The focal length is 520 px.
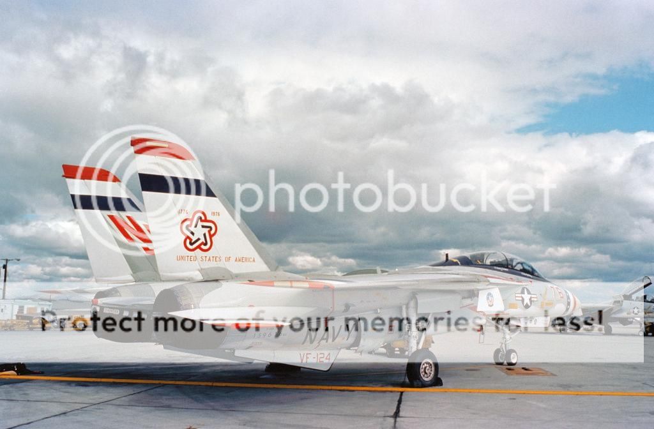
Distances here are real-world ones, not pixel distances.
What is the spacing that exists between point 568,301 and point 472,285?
15.9 ft

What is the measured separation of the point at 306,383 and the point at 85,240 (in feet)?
20.8

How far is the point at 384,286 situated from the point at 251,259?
2250 millimetres

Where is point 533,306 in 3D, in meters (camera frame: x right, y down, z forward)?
(5.01, 2.22, 12.66)

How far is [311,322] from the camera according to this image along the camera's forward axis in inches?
339

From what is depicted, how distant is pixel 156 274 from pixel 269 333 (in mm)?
4548

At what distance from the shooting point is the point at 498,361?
12844 mm

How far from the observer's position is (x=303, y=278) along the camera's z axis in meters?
8.85

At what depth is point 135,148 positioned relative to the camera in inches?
324

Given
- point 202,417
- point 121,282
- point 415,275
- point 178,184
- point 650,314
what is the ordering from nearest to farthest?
1. point 202,417
2. point 178,184
3. point 415,275
4. point 121,282
5. point 650,314

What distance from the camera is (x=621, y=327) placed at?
4562 cm

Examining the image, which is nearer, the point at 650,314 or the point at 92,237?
the point at 92,237

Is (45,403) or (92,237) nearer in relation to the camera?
(45,403)

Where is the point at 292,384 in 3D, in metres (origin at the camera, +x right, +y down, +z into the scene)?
(-0.66, 3.30, 10.11)

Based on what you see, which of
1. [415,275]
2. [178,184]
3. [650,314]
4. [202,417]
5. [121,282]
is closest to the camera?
[202,417]

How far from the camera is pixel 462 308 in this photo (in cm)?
1089

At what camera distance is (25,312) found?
47.3 m

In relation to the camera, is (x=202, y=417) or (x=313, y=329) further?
(x=313, y=329)

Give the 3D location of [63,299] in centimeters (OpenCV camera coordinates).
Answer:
(-937, 303, 1855)

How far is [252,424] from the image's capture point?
21.6ft

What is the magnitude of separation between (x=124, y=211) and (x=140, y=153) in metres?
5.81

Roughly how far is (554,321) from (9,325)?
41472 millimetres

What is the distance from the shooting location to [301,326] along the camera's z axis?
845cm
